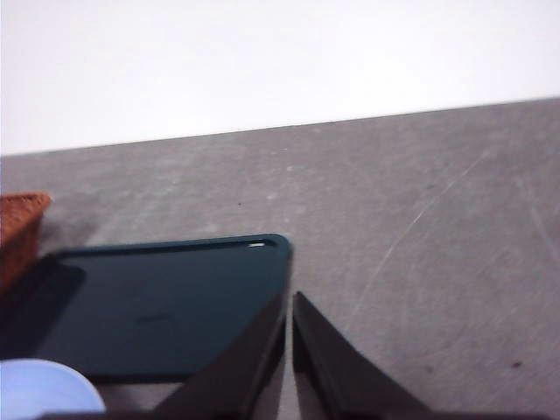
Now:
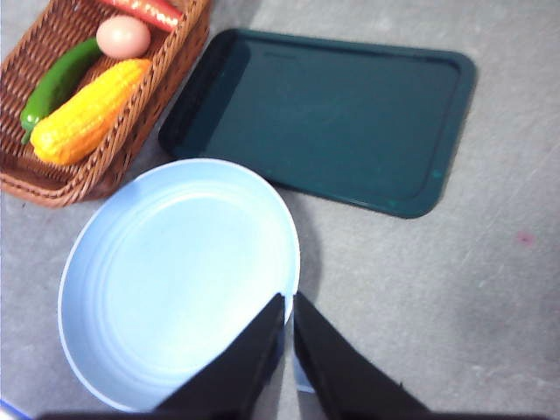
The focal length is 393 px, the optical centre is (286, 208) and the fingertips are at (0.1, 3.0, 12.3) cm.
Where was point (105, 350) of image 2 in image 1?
out of view
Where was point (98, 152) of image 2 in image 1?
out of view
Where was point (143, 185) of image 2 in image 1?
out of view
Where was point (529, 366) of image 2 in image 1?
out of view
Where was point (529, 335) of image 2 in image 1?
out of view
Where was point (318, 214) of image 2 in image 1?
[145, 402]
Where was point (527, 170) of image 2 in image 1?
[351, 307]
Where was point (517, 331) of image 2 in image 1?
out of view
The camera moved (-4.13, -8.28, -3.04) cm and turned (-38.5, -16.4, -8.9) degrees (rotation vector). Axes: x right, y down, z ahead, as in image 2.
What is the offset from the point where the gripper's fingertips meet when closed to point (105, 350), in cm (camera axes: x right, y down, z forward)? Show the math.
Match in image 1: out of view, so can't triangulate
Estimated depth ≈ 31.0 cm
Right of the camera = (x − centre x) × depth / focal length = (105 − 286) × 31.0 / 393 = -14.3 cm
Down from the camera = (y − centre y) × depth / focal length = (350 − 208) × 31.0 / 393 = 11.2 cm
Offset = (right, down, depth) − fingertips = (-14.3, 11.2, 31.0) − (0.1, 3.0, 12.3) = (-14.4, 8.2, 18.7) cm
Would the fingertips close on that exact spot? no
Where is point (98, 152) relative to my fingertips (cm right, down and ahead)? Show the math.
Match in image 1: out of view, so can't triangulate
Estimated depth ≈ 32.5 cm
Right of the camera = (x − centre x) × depth / focal length = (98 − 286) × 32.5 / 393 = -15.5 cm
Down from the camera = (y − centre y) × depth / focal length = (152 − 208) × 32.5 / 393 = -4.6 cm
Offset = (right, down, depth) − fingertips = (-15.5, -4.6, 32.5) − (0.1, 3.0, 12.3) = (-15.6, -7.6, 20.2) cm
Would the fingertips close on that exact spot? no
